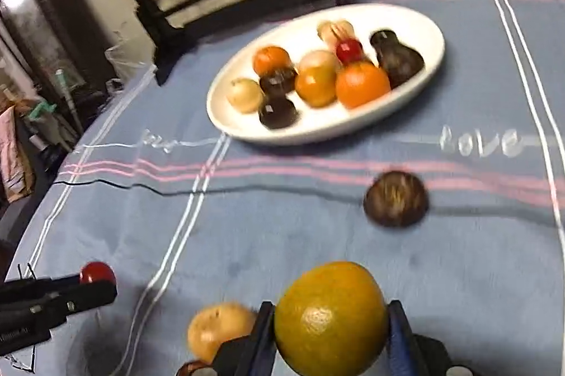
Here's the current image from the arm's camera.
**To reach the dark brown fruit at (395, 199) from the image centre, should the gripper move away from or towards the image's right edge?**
Towards.

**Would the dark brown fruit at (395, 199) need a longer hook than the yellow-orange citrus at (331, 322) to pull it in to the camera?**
Yes.

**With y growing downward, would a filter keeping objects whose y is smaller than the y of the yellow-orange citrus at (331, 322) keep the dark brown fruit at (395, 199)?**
Yes.

